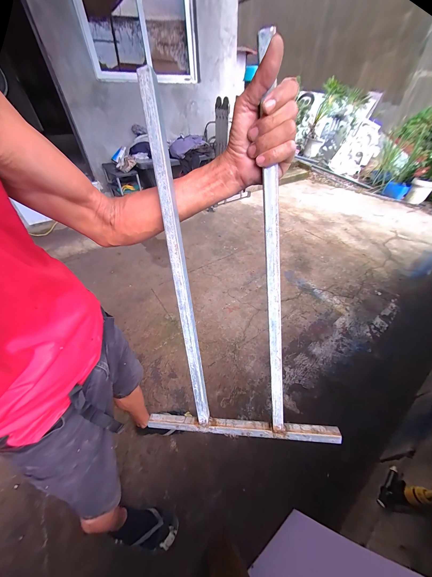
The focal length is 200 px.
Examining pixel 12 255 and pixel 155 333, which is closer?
pixel 12 255

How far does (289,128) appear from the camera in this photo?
0.225 meters

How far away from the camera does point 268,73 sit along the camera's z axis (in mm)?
211

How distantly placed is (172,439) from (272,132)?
1.243 meters

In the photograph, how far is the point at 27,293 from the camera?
24.7 cm

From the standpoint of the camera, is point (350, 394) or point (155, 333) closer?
point (350, 394)

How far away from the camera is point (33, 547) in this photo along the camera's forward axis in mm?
769

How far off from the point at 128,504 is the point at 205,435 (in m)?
0.392

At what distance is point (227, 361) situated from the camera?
130.5cm

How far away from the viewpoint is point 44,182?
0.779 feet

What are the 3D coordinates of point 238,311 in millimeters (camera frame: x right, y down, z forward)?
(179, 183, 1610)

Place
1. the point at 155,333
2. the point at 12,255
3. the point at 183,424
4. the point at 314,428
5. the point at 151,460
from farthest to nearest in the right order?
the point at 155,333, the point at 151,460, the point at 183,424, the point at 314,428, the point at 12,255

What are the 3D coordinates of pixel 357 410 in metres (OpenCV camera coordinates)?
(0.744, 0.638, 1.041)

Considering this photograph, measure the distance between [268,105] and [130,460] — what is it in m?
1.338

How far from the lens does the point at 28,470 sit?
0.389 meters

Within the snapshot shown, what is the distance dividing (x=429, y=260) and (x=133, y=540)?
3025mm

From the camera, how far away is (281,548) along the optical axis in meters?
0.739

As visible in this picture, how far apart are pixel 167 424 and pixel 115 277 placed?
187.7cm

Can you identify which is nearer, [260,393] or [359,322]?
[260,393]

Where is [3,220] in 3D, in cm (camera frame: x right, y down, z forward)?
(-23.1, -7.4, 21.5)

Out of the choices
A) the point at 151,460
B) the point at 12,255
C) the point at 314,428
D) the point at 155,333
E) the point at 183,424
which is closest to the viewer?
the point at 12,255

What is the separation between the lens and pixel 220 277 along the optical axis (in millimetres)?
1939

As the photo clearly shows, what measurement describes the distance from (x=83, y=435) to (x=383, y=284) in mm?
2267
